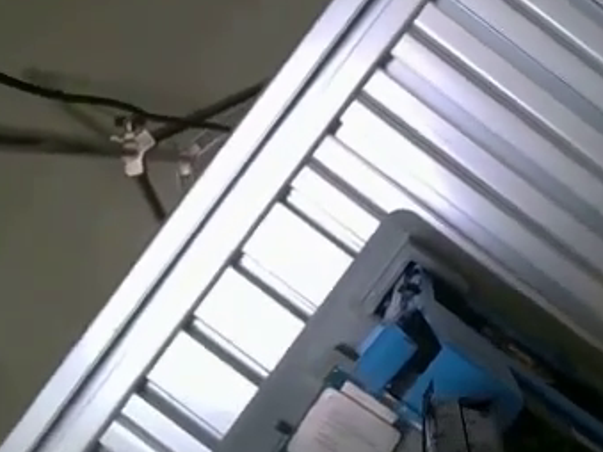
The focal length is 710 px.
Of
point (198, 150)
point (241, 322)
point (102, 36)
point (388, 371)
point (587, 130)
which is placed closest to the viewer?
point (388, 371)

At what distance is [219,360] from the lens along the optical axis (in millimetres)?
351

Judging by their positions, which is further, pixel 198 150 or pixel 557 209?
pixel 198 150

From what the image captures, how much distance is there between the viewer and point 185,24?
1.152 m

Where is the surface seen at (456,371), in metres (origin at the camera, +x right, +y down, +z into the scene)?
(0.040, 0.038, 0.181)

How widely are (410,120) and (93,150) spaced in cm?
94.7

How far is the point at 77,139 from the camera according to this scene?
1.201m

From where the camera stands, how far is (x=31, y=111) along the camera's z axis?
1.213 metres

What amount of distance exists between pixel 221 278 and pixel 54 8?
38.86 inches

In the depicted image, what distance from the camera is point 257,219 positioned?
34.6 cm

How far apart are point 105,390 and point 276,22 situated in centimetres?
86.6

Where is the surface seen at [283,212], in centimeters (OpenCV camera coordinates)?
(-0.8, -0.6, 34.5)

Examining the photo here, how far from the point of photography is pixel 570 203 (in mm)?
323

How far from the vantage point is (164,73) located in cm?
116.1

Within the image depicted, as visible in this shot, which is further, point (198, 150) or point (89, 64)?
point (89, 64)

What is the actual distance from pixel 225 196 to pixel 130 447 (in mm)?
132

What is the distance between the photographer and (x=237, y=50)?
3.733 ft

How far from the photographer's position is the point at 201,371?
35.3 cm

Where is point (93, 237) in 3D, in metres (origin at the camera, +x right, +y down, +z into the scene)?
(-0.333, 0.018, 1.201)

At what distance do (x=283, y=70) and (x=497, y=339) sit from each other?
162mm

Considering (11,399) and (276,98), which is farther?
(11,399)

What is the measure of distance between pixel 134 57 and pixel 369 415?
3.171 ft

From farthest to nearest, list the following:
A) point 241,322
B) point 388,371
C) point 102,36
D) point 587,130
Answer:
point 102,36, point 241,322, point 587,130, point 388,371
